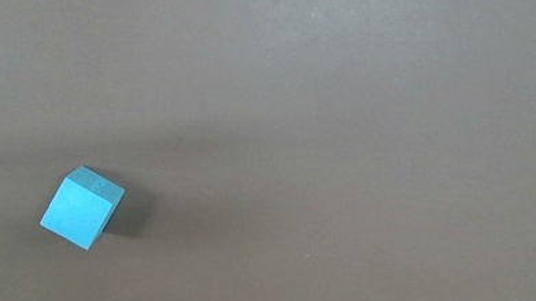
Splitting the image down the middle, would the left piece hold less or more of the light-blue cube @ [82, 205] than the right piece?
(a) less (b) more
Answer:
(b)
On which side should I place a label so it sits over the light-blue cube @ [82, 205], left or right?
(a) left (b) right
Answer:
(a)
